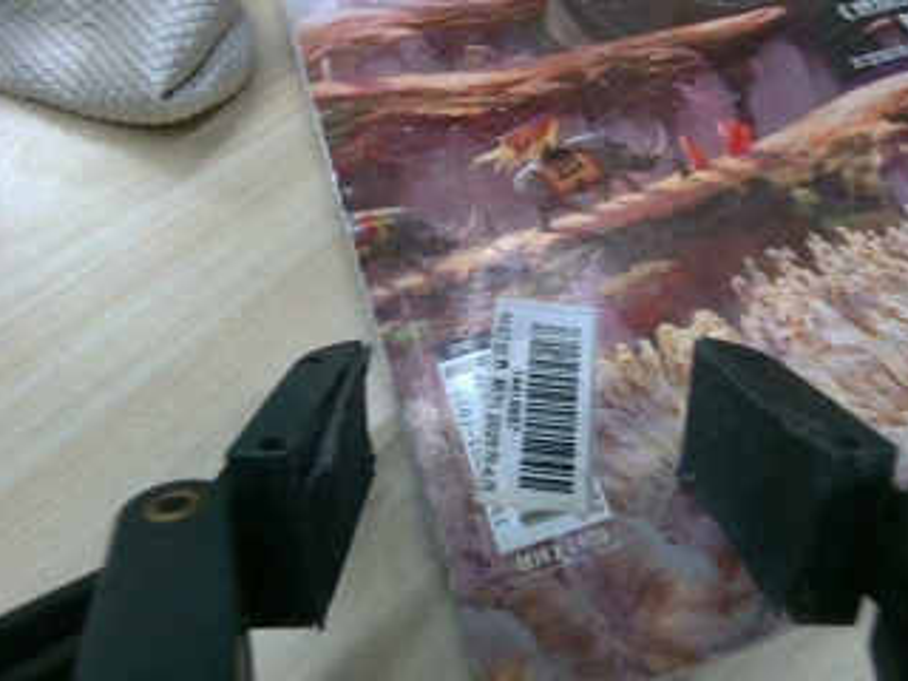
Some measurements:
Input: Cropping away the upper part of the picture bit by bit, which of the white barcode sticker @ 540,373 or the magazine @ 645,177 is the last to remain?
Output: the white barcode sticker
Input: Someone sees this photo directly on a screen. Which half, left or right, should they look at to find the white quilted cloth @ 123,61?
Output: left
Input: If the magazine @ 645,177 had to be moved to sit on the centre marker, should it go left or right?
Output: left
